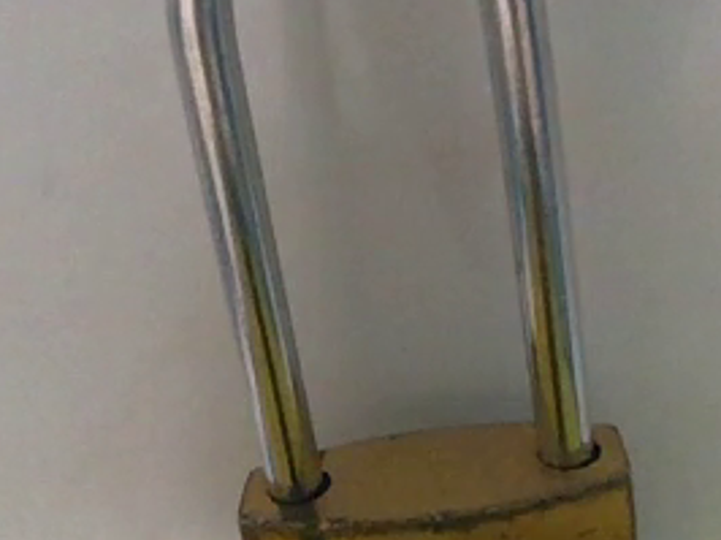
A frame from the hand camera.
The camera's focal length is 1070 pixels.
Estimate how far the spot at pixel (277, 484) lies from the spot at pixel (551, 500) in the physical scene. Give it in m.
Around 0.022 m, point to point.

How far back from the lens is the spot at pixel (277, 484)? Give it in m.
I'd say 0.085 m.

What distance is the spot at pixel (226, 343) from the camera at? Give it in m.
Maybe 0.097 m.

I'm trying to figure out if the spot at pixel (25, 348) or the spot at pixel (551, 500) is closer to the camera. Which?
The spot at pixel (551, 500) is nearer.

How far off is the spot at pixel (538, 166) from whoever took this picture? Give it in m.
The spot at pixel (538, 166) sits about 0.076 m away.

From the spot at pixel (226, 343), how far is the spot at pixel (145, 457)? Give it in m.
Estimated: 0.015 m.

